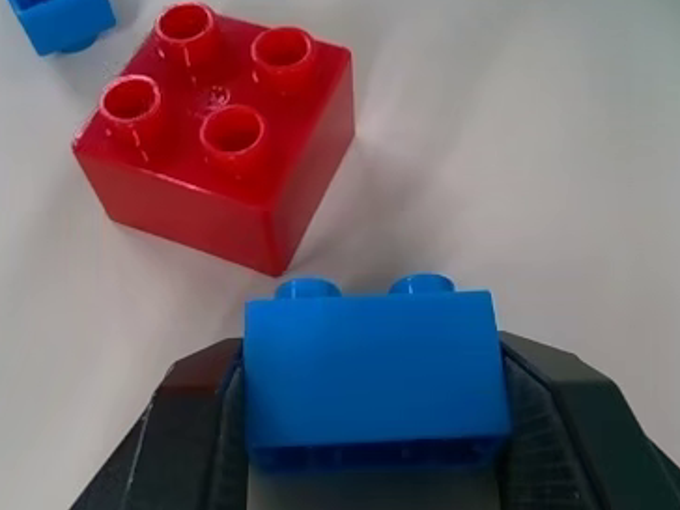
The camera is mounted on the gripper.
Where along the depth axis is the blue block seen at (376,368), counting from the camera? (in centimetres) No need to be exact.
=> about 9 centimetres
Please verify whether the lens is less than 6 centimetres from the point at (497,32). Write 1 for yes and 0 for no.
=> 0
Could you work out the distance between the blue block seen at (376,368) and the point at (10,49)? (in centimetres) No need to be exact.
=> about 11 centimetres
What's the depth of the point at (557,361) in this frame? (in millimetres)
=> about 83 millimetres
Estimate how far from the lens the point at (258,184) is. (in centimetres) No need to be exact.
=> about 10 centimetres
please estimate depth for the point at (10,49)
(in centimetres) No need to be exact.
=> about 15 centimetres
